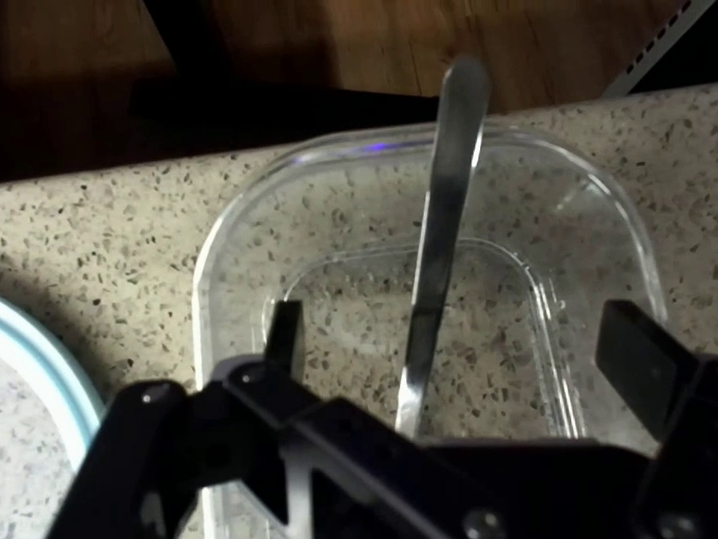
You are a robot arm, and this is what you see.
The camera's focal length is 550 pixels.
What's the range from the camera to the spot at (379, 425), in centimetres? That's 9.2 centimetres.
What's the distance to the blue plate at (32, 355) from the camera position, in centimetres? About 18.7 centimetres.
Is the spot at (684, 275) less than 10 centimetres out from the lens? No
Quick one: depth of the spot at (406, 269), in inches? 8.3 inches or so.
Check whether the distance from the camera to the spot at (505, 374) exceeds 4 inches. Yes
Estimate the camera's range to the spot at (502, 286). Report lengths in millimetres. 211 millimetres, roughly.
